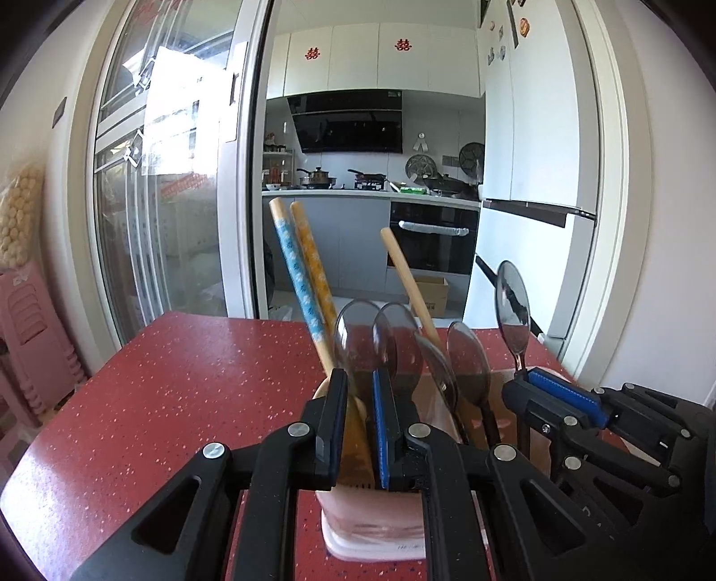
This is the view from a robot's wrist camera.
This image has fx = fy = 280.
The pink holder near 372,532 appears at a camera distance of 10.6 centimetres.
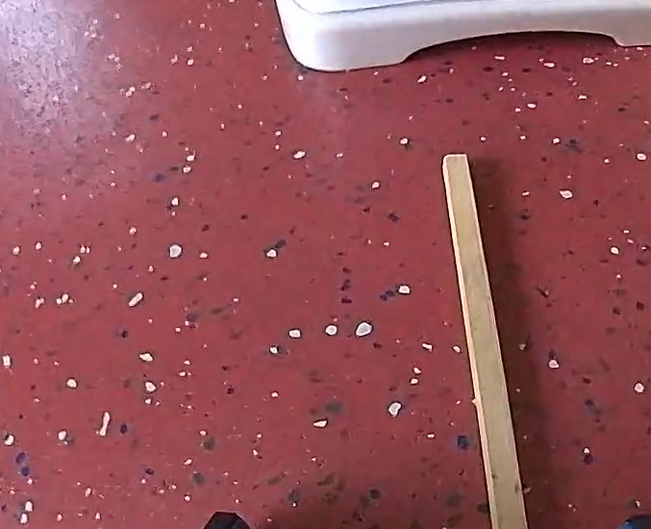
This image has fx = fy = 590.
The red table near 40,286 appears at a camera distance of 16.9 centimetres.
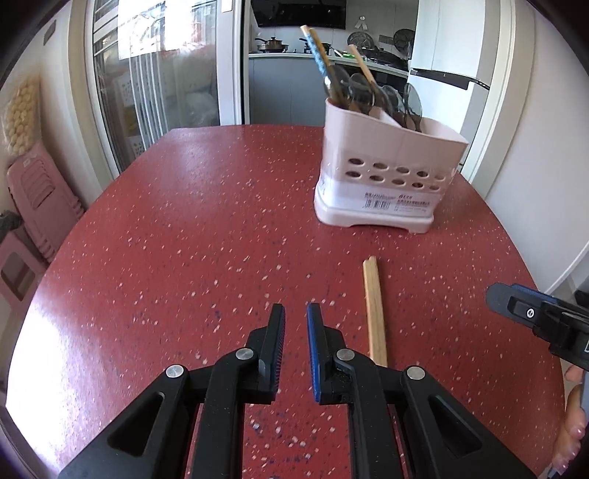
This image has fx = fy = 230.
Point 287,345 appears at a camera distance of 16.5 centimetres.
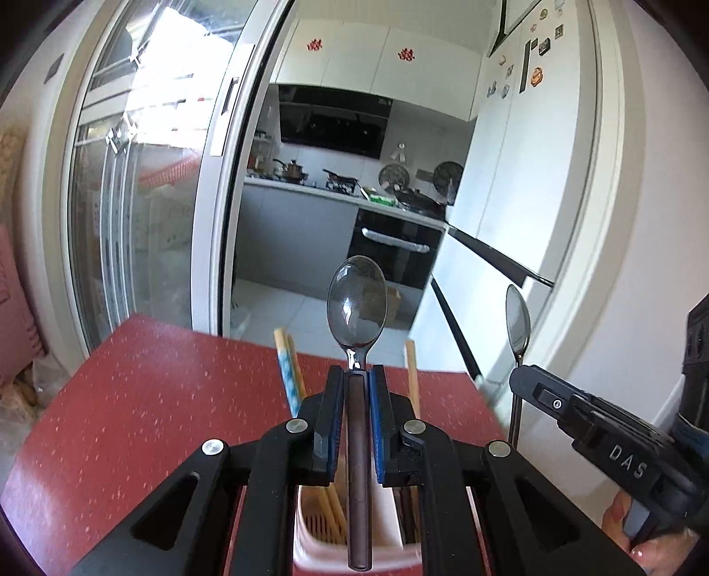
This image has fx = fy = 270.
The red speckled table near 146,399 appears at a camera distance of 28.9 centimetres.
